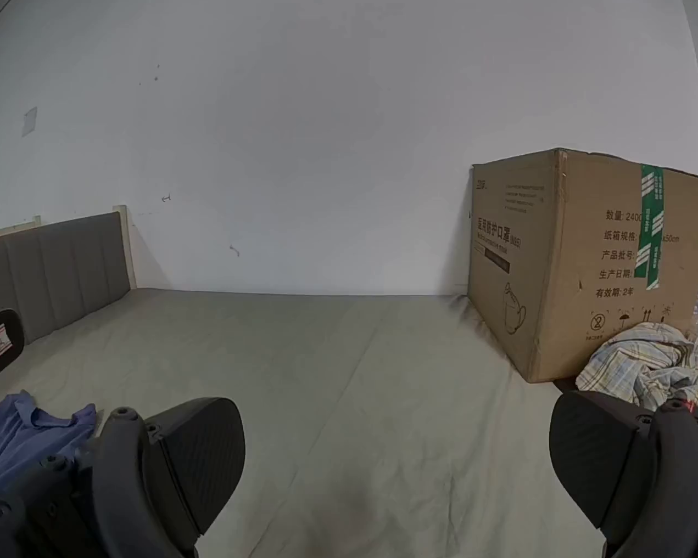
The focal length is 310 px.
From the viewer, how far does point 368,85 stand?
97.8cm

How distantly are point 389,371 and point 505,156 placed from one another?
0.878m

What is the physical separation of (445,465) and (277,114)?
3.846 ft

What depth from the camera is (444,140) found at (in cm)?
100.7

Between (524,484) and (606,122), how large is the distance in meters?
1.361

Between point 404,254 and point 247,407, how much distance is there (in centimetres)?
78.6

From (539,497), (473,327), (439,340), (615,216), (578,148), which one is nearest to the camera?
(539,497)

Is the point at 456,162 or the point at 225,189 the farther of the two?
the point at 225,189

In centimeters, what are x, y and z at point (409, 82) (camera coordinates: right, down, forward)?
(19.8, -70.7, 95.6)

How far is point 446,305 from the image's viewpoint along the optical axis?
1036 millimetres

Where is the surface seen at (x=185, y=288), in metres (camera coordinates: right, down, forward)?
(-0.736, 0.056, 1.296)

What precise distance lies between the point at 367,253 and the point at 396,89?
0.621 metres

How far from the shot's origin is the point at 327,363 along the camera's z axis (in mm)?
724

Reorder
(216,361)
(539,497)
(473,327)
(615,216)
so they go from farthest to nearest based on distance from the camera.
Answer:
(473,327) → (216,361) → (615,216) → (539,497)

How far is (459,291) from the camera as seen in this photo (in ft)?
3.822

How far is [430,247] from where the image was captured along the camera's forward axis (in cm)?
112.8

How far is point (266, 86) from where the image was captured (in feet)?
3.339

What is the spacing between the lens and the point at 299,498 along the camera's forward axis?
373 millimetres

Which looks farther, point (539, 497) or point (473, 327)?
point (473, 327)

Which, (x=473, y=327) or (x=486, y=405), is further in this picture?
(x=473, y=327)

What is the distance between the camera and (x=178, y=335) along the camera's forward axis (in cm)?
85.5

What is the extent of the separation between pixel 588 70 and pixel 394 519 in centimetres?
156.4

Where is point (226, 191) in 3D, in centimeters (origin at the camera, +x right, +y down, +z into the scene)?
(-49.2, -33.2, 115.2)
